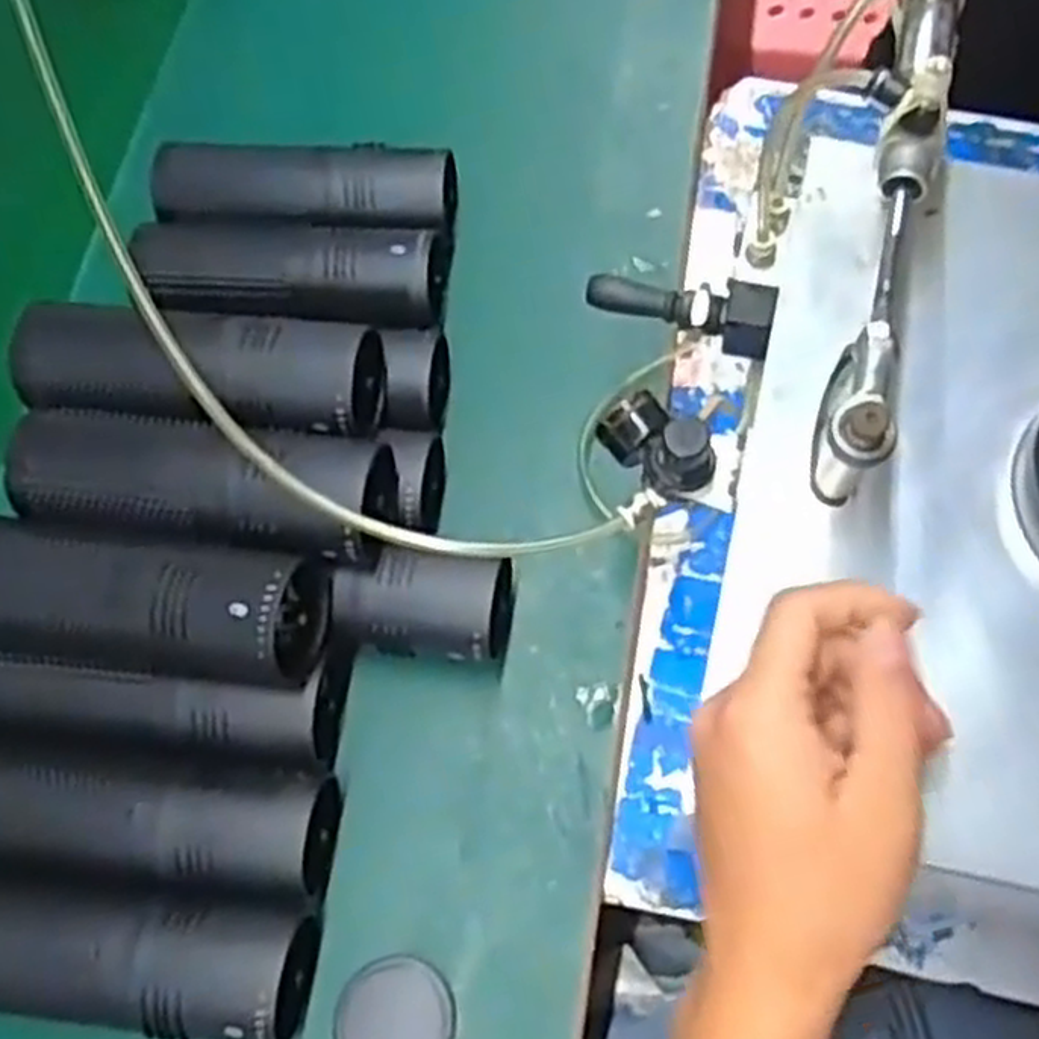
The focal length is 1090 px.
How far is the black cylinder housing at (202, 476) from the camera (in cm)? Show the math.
Endpoints: (5, 461), (397, 506)
Real size ≈ 17.7 cm
Apparent size = √((397 − 5)² + (506 − 461)²) = 395 px
Depth = focal length × real size / apparent size = 1090 × 17.7 / 395 = 48.8 cm
